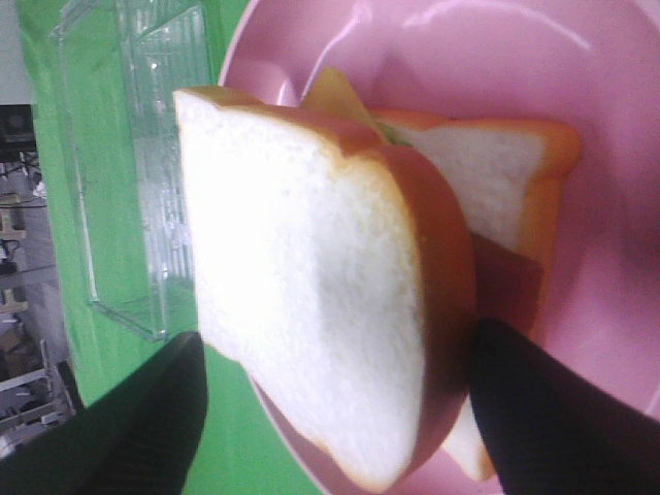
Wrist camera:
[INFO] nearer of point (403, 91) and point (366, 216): Point (366, 216)
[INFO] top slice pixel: (310, 290)
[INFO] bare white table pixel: Not in the image
